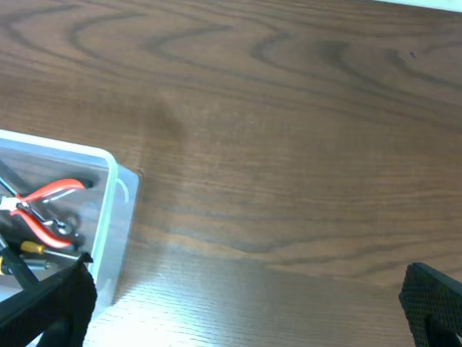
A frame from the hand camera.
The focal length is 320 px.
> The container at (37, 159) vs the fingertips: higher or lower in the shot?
higher
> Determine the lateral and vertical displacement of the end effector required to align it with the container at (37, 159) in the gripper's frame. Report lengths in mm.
259 mm to the left, 79 mm down
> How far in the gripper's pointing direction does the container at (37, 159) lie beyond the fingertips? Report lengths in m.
about 0.291 m
